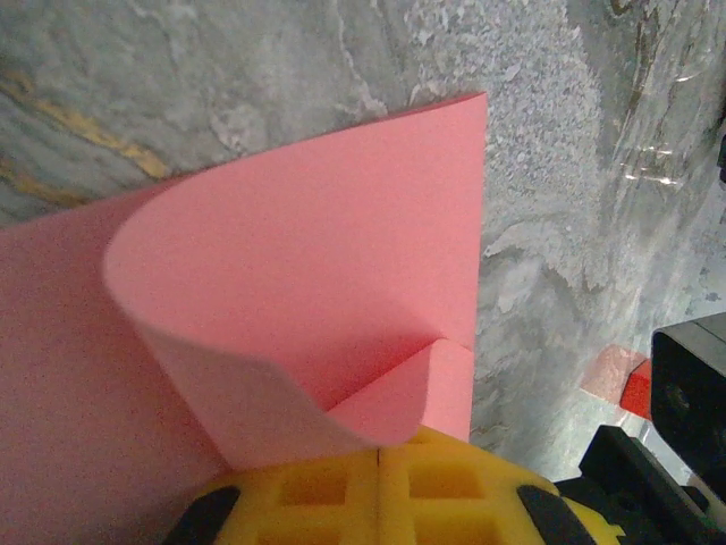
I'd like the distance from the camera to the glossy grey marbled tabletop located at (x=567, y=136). Depth: 120 mm.
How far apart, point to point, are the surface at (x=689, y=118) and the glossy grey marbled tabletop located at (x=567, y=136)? 145 mm or so.
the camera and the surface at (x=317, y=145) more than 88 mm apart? No.
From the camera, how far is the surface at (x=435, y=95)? 76 mm from the camera.
